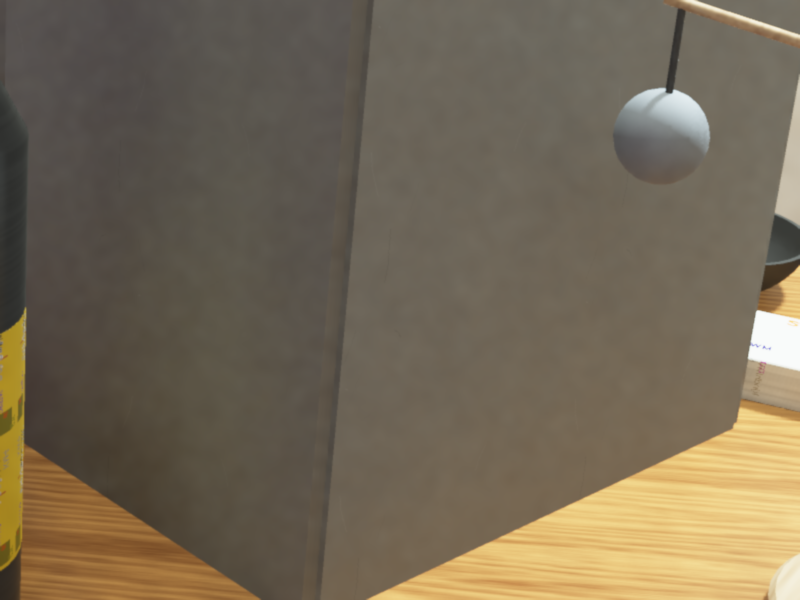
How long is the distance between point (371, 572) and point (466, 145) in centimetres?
21.1

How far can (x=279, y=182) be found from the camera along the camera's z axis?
0.87 metres

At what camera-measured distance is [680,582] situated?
100.2cm

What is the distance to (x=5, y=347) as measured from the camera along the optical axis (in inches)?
33.04

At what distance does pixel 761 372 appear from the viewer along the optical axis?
118.6 cm

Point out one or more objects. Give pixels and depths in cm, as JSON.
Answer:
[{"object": "ball", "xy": [661, 136], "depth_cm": 88.4}]

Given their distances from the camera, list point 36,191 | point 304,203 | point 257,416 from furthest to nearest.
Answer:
point 36,191
point 257,416
point 304,203

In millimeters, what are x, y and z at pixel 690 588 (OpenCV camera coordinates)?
(143, 142, 998)

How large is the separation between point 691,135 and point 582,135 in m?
0.08

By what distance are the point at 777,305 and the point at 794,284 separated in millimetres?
42

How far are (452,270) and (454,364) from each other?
0.05 m

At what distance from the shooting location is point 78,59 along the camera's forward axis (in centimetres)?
95.5

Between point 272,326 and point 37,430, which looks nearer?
point 272,326

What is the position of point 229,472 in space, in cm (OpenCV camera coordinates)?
(-8.0, 8.1, 94.7)

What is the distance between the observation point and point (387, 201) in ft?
2.85

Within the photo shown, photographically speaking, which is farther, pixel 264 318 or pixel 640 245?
pixel 640 245

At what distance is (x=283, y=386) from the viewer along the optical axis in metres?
0.90

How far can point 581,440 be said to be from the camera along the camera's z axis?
104.9cm
